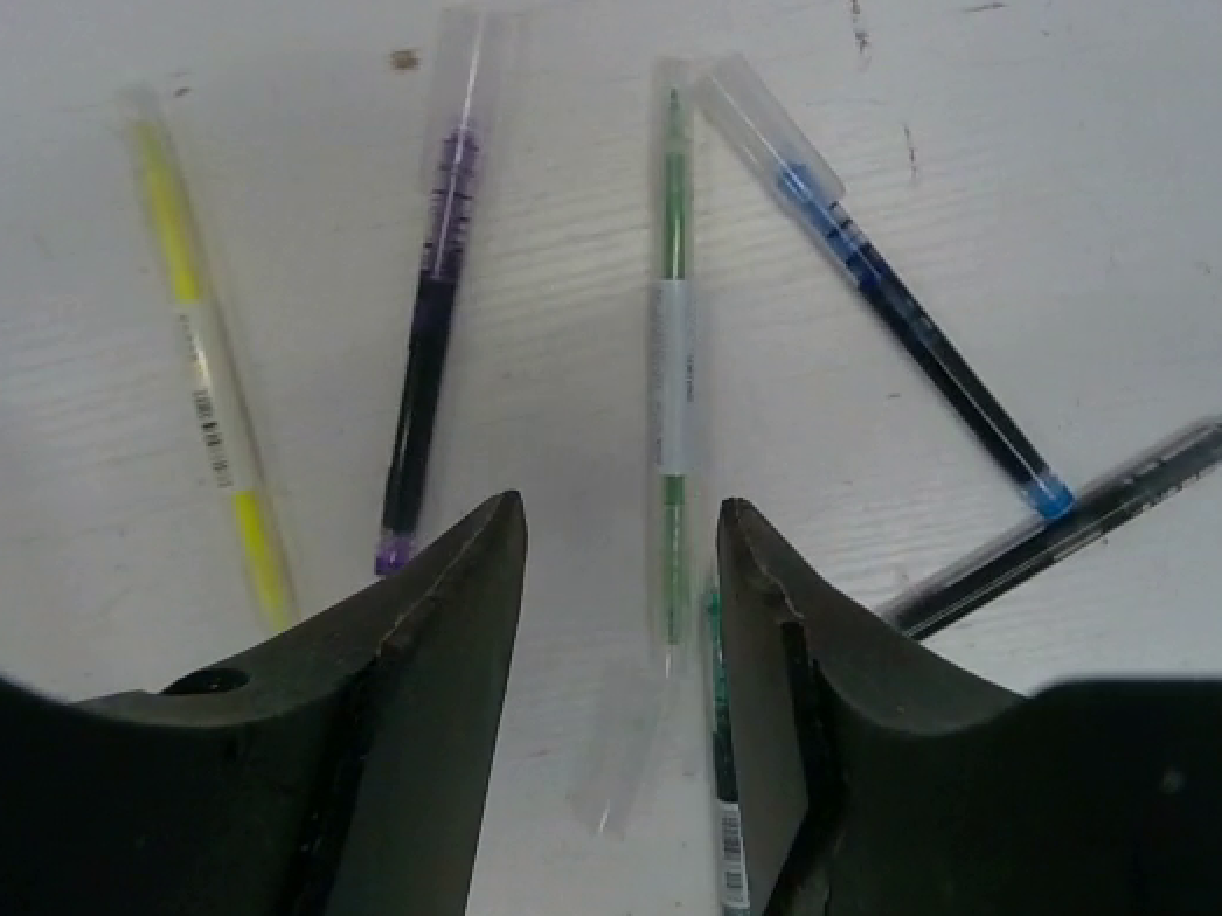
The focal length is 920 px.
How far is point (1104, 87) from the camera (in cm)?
22.7
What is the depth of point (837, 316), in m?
0.23
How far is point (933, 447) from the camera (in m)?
0.24
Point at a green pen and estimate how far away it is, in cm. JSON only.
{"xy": [674, 335], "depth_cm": 23.2}
